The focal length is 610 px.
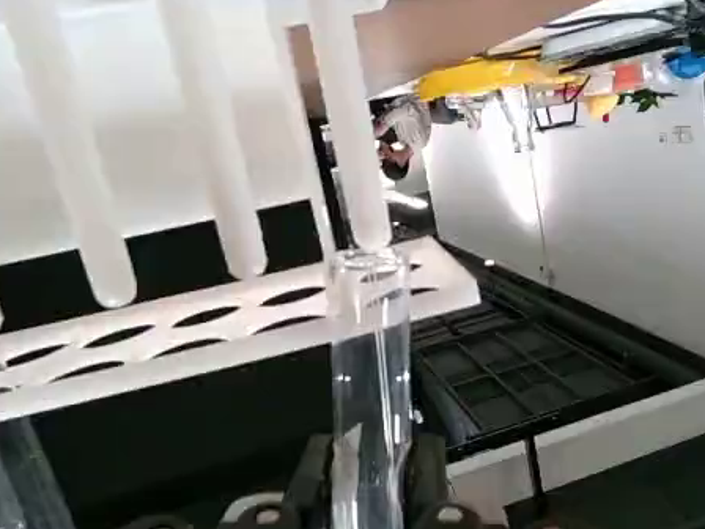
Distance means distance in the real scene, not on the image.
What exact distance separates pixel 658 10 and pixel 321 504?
0.573 m

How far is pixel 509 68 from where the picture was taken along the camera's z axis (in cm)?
72.1

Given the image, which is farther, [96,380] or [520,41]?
[520,41]

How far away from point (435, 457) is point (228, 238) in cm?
6.6

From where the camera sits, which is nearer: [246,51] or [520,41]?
[246,51]

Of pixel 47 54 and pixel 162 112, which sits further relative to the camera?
pixel 162 112

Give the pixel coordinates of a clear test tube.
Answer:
(370, 451)

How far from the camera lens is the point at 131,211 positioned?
0.581 ft

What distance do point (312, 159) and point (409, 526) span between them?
10.3 centimetres

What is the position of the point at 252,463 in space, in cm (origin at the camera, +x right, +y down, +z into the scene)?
(-23.0, 46.4, 144.4)

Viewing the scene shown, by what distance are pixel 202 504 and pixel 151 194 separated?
1.414m

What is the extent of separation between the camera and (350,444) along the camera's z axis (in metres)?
0.140

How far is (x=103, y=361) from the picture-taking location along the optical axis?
0.169 meters

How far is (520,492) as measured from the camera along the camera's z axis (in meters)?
3.528

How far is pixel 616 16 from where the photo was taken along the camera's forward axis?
1.599 feet

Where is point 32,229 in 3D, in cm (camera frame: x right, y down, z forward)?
(-8.8, -1.0, 17.6)

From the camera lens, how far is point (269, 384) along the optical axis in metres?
1.428

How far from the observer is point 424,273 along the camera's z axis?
0.576ft
